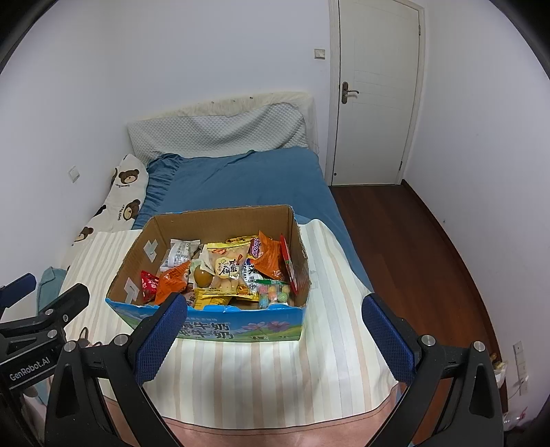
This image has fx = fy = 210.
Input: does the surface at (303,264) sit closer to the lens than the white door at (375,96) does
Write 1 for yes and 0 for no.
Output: 1
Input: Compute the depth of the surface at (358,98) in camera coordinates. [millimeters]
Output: 1320 mm.
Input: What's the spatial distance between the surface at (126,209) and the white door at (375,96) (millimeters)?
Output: About 1949 mm.
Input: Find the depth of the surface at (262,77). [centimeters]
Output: The depth is 120.7 cm.
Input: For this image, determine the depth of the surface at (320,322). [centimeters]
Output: I'd say 32.8 cm.
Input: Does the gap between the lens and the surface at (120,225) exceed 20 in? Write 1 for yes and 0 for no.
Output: 1
